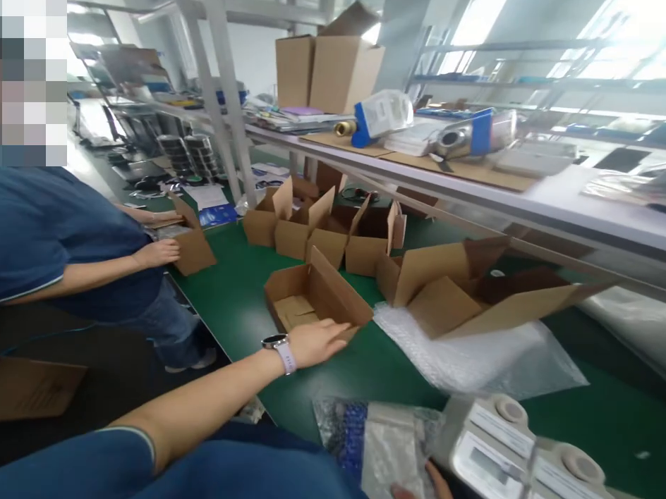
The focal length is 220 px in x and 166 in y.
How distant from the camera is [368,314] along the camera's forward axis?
0.387 meters

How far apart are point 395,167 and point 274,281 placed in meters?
0.404

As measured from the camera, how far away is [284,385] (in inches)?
19.65

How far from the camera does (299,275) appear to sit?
56.4 cm

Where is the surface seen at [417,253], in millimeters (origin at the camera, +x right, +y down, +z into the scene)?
(173, 12, 498)

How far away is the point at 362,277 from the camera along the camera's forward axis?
30.52 inches

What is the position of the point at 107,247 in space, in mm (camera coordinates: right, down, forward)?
(-556, -6, 460)

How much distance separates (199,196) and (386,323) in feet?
3.762

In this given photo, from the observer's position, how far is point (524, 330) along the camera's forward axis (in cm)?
64.4

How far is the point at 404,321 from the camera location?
620 millimetres

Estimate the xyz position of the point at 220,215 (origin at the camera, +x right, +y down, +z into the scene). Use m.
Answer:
(-0.535, -0.214, 0.977)

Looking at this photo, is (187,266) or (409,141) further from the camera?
(187,266)

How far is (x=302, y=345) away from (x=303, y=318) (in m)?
0.265

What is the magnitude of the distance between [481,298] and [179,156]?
164.7 cm

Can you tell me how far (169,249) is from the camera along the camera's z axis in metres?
0.509

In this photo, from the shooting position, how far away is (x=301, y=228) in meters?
0.665

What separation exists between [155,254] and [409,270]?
61.4 centimetres

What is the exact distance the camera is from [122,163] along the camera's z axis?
1259mm

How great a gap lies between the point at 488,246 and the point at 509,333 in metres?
0.326
